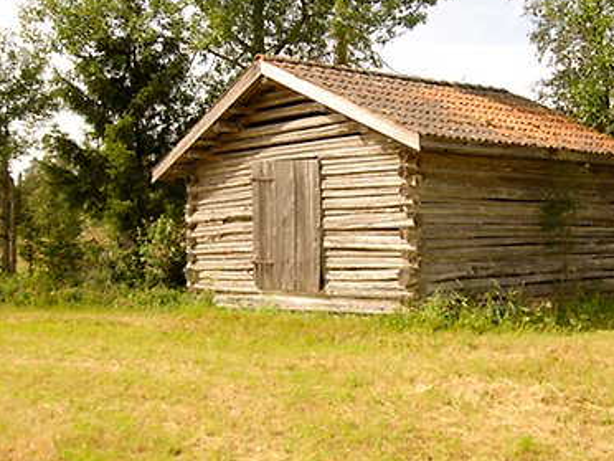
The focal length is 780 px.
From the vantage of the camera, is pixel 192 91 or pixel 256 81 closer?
pixel 256 81

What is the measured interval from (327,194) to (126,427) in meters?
6.76

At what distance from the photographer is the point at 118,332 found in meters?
12.3

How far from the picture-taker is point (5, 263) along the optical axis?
63.6ft

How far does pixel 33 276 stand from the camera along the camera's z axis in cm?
1796

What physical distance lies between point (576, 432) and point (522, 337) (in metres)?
3.88

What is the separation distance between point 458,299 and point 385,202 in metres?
1.86

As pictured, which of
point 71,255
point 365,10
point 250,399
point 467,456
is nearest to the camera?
point 467,456

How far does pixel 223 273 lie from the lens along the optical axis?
1505 cm

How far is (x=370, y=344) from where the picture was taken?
10183 mm

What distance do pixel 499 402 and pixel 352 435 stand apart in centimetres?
157

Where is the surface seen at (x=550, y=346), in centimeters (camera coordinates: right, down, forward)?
(296, 141, 925)

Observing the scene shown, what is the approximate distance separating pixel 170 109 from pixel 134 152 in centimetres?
165

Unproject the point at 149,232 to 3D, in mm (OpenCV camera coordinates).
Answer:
(-3489, 39, 17571)

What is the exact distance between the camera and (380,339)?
10383mm

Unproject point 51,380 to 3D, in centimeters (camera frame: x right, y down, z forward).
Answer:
(-274, 162, 860)

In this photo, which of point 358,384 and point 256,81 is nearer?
point 358,384

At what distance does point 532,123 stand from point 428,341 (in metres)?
5.96

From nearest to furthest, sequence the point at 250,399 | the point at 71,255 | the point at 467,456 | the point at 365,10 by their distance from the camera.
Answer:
the point at 467,456
the point at 250,399
the point at 71,255
the point at 365,10

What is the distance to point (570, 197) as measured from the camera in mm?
13340

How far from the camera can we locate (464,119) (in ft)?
41.5

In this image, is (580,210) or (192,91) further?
(192,91)

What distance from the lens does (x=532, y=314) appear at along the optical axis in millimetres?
11491
